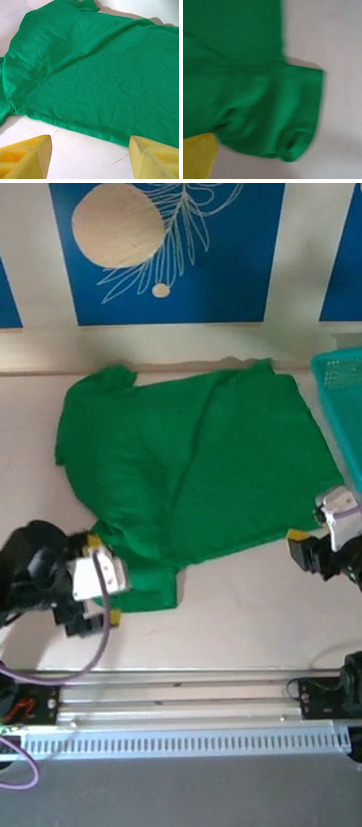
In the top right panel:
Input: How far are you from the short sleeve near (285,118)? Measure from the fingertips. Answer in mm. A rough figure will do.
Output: The gap from the gripper tips to the short sleeve near (285,118) is around 183 mm.
